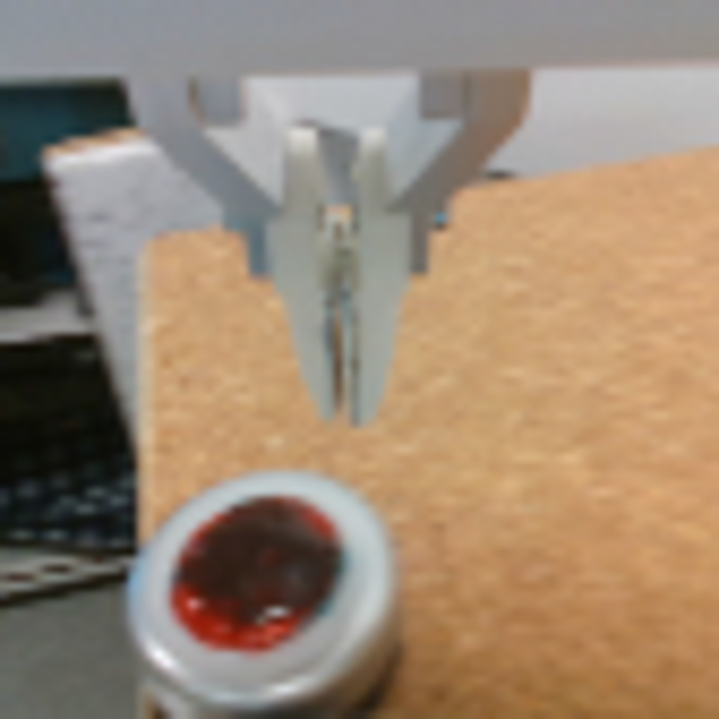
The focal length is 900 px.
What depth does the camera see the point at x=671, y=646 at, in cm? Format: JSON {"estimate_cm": 24.6}
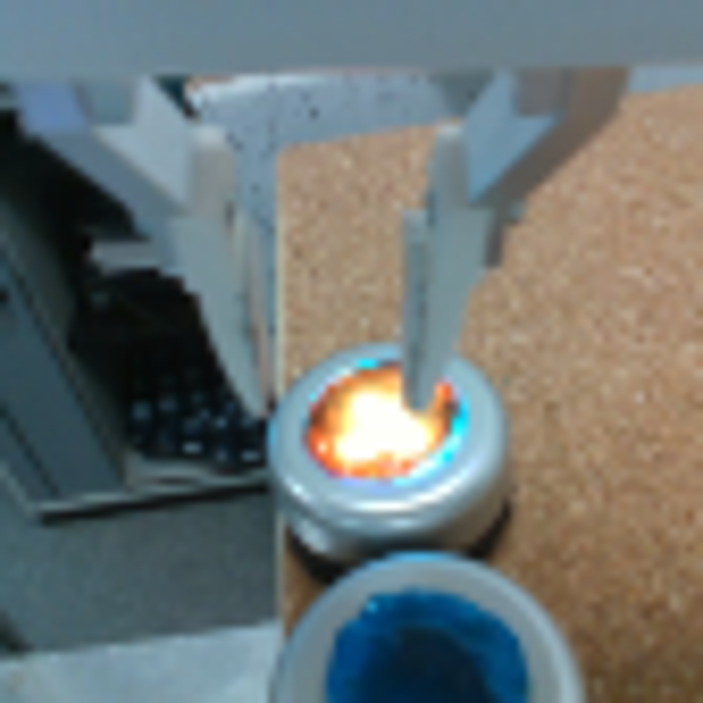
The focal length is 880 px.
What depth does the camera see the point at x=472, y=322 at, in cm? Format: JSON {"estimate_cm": 32.1}
